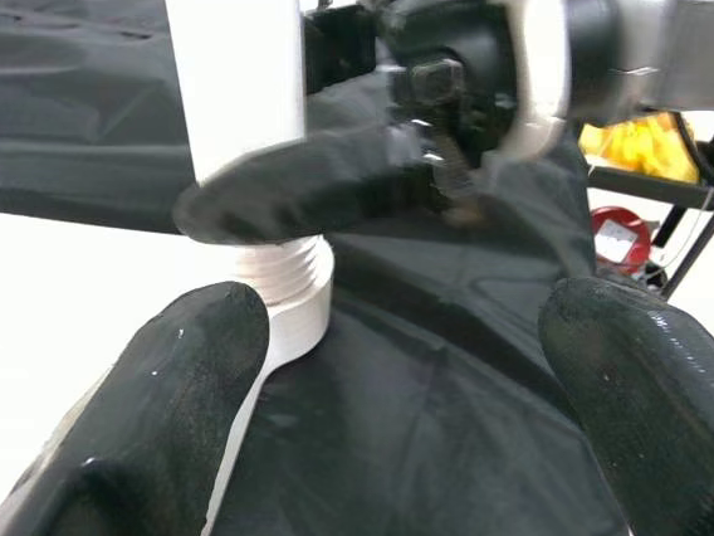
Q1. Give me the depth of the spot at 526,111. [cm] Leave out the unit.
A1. 14.4

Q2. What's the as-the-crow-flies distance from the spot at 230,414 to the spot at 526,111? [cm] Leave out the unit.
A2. 11.4

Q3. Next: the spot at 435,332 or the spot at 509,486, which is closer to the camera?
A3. spot at 509,486

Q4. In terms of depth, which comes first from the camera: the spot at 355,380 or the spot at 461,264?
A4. spot at 355,380

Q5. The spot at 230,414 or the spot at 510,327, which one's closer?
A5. spot at 230,414

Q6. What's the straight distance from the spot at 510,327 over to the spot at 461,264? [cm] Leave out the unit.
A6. 4.4

